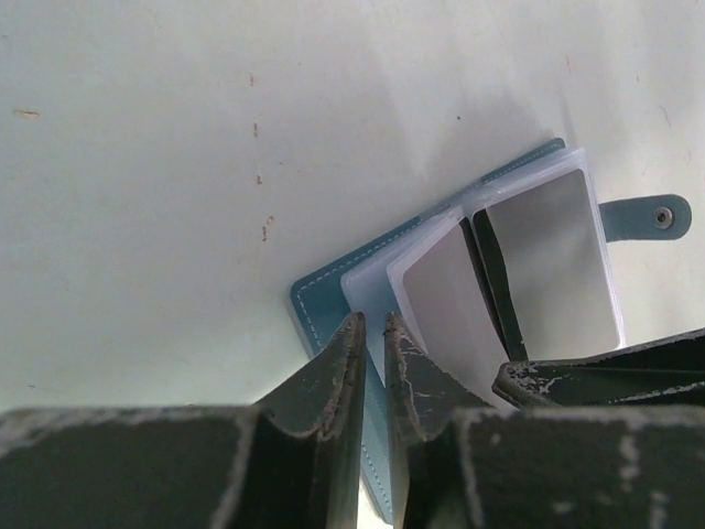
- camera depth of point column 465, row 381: 181 mm
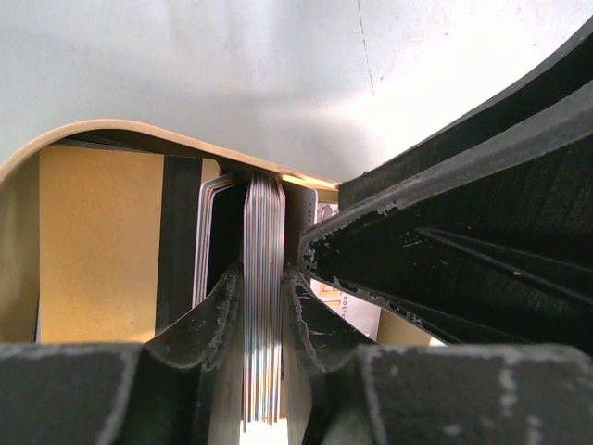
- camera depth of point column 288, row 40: 173 mm
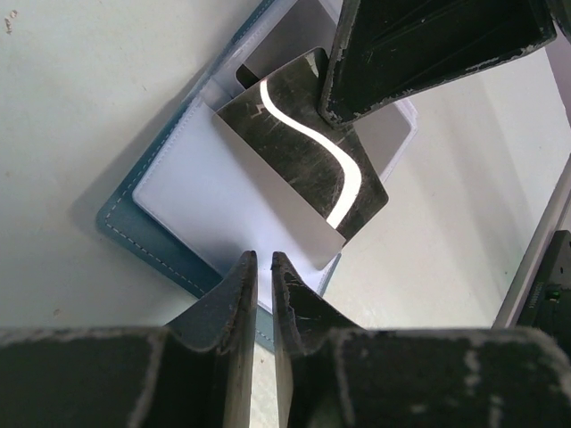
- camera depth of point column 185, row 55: 152 mm
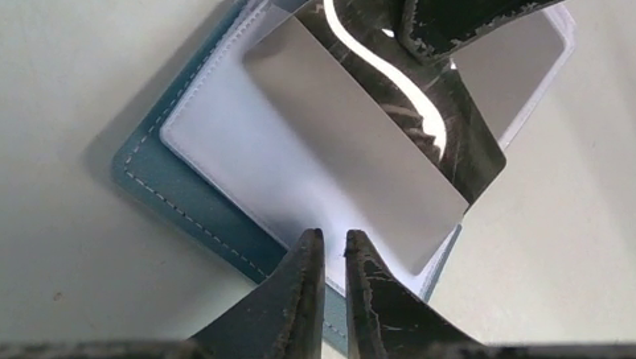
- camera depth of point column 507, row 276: 210 mm
